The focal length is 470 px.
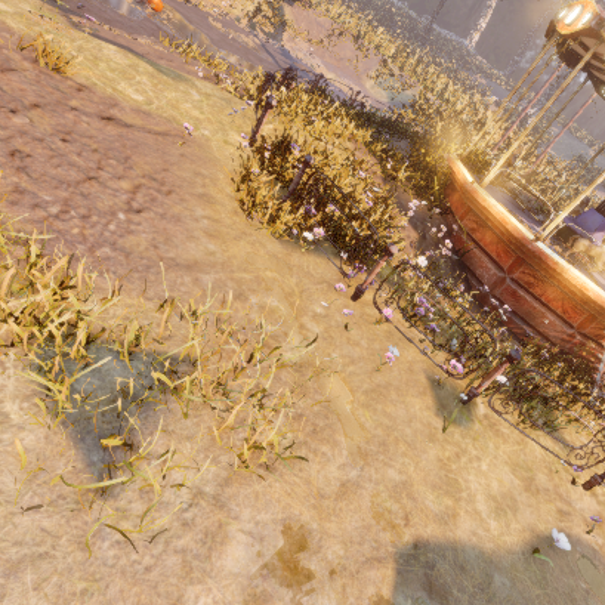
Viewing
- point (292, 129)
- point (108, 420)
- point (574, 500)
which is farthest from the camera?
point (292, 129)

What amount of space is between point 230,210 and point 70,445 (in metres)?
4.22

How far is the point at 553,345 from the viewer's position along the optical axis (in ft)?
33.1

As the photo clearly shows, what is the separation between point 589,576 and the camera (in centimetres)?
480

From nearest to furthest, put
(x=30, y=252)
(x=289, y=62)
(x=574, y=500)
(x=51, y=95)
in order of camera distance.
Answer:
(x=30, y=252) → (x=574, y=500) → (x=51, y=95) → (x=289, y=62)

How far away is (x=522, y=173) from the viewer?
65.7 feet

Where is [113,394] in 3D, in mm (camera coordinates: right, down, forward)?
(-1393, 687, 3502)

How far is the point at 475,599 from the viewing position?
3.80 metres

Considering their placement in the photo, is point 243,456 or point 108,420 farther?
point 243,456

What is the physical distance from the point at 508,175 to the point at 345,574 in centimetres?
1451

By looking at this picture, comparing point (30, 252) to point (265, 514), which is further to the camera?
point (30, 252)

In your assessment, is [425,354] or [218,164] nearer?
[425,354]

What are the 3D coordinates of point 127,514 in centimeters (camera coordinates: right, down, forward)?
(-109, 133, 292)

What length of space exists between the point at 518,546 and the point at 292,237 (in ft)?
15.3

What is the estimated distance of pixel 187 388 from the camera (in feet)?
11.8

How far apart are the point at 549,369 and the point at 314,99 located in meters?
7.79

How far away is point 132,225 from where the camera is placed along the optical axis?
17.4 feet

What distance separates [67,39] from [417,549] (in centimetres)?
904

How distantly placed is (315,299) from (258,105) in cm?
549

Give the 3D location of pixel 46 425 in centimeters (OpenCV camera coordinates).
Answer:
(-167, 81, 310)

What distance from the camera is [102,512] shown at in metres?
2.86

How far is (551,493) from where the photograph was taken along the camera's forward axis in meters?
5.53

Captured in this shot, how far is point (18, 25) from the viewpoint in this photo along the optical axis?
7502 mm
